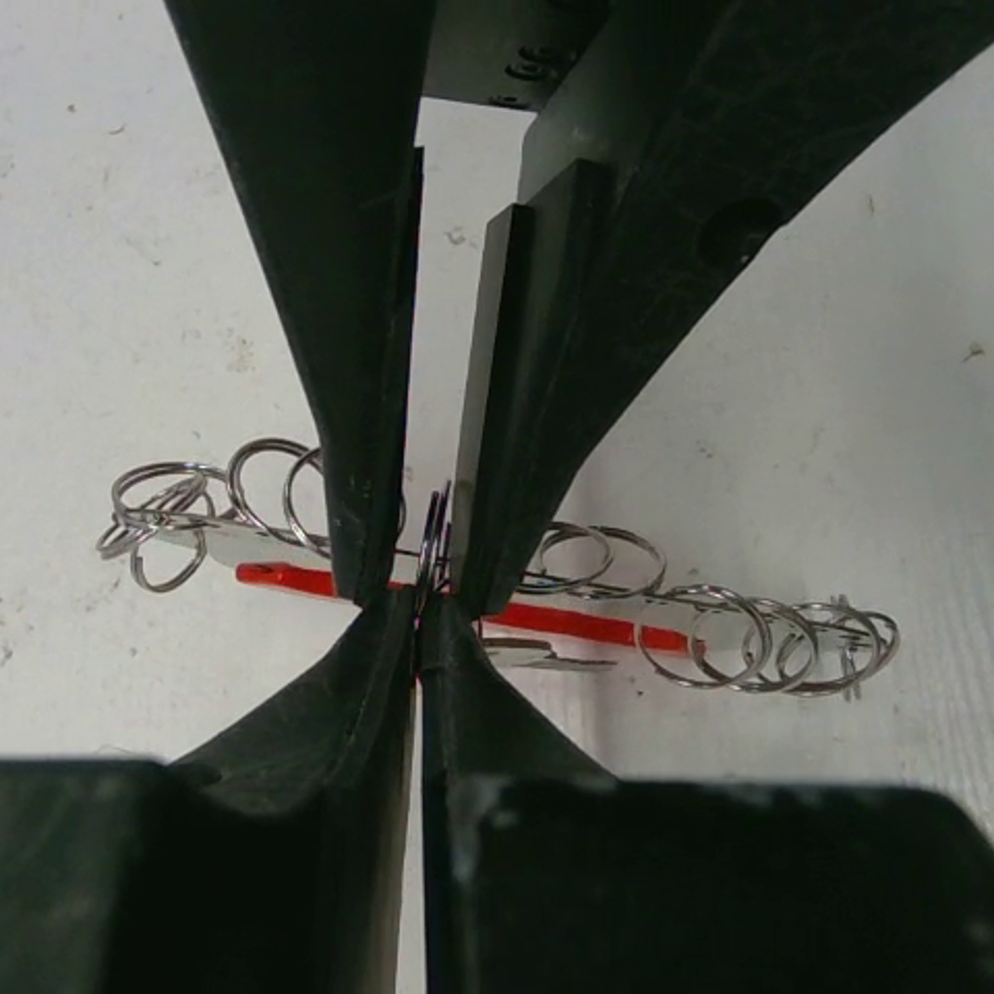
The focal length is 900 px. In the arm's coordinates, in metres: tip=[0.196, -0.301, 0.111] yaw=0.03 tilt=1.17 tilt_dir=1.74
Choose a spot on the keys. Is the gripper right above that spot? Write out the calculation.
Keys: pixel (549, 657)
Going straight down, the gripper lands at: (555, 665)
Gap right in the picture ≈ -0.001 m
Gap up in the picture ≈ 0.002 m
Picture right, in the arm's axes = (cos(yaw), sin(yaw)) = (cos(0.03), sin(0.03)) = (1.000, 0.030)
Picture up, in the arm's axes = (-sin(yaw), cos(yaw)) = (-0.030, 1.000)
Move = gap right × picture right + gap up × picture up = -0.001 × (1.000, 0.030) + 0.002 × (-0.030, 1.000) = (-0.001, 0.002) m
Target = tip + move = (0.196, -0.301) + (-0.001, 0.002) = (0.195, -0.299) m
Length of the move = √((-0.001)² + 0.002²) = 0.002 m
Lined up (within 0.02 m)? 0.002 < 0.02, so yes
